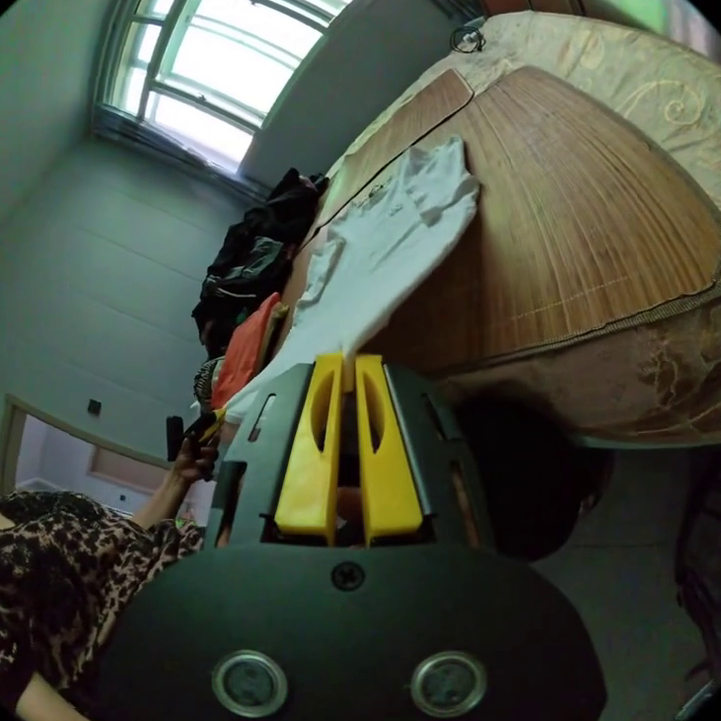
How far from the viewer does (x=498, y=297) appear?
27.5 centimetres

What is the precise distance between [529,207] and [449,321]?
0.18m

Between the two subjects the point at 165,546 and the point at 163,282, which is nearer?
the point at 165,546

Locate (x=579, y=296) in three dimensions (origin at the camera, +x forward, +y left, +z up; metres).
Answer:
(0.195, -0.194, 0.058)

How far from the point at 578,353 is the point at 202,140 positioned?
3477mm

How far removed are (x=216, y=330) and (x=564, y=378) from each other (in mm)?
1478

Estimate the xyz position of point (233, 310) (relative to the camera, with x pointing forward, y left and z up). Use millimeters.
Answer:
(1267, 630, 254)

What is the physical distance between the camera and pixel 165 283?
79.32 inches

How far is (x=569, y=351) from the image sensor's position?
0.19m

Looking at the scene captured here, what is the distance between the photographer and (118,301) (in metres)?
1.74

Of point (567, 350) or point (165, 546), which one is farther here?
point (165, 546)

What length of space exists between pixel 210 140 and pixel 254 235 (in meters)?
2.12

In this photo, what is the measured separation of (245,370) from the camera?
0.89 meters

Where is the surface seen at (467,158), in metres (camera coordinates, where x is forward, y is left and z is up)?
(0.431, -0.208, 0.394)

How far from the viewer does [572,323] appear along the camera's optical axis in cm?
19.4

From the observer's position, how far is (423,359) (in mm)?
332

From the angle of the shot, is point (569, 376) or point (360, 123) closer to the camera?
point (569, 376)

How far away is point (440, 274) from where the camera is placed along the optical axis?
1.209ft

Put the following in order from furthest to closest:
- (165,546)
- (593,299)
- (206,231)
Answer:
(206,231), (165,546), (593,299)

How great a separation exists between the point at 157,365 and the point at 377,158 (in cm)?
217.0

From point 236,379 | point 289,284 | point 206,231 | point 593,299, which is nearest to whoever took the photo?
point 593,299

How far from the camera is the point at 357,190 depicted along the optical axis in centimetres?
86.3

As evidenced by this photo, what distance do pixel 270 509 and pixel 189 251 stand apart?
2.85 meters
